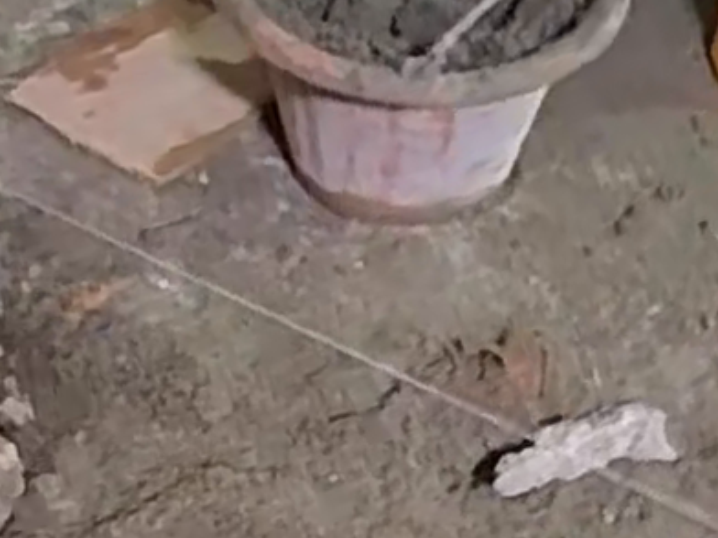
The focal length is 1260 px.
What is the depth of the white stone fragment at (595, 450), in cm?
70.3
